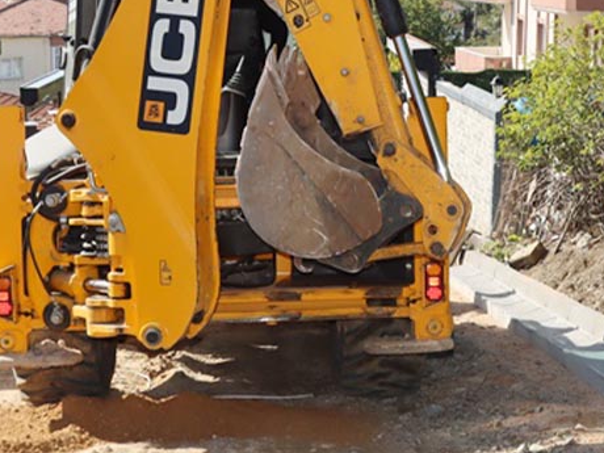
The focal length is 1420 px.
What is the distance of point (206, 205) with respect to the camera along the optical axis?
23.8 ft

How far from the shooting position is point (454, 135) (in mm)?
17669

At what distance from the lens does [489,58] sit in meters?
47.7

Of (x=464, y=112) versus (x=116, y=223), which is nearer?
(x=116, y=223)

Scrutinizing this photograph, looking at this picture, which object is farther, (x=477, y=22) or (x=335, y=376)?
(x=477, y=22)

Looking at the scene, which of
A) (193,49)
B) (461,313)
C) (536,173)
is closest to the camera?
(193,49)

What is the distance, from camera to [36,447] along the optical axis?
7535mm

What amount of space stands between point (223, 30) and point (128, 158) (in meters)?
0.80

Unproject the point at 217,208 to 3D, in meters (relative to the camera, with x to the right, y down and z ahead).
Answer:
(-0.43, -0.10, 7.48)

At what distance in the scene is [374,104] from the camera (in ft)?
23.1

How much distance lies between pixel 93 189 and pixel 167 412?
1341 mm

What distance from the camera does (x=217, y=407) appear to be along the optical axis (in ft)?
26.5

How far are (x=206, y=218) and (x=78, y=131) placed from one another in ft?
2.49

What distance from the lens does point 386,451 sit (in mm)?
7347

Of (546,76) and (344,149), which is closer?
(344,149)

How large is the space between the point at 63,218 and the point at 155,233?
28.1 inches

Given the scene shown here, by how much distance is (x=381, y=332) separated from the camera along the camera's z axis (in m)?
7.84

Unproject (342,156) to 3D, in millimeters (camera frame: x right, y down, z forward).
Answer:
(200, -344, 7040)

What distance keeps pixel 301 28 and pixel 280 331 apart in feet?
6.82

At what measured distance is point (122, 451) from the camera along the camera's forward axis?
742 cm

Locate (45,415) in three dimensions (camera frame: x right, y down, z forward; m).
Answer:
(-1.42, 1.06, 8.12)

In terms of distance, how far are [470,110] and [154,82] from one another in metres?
9.72

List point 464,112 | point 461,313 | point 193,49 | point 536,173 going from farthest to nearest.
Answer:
point 464,112, point 536,173, point 461,313, point 193,49
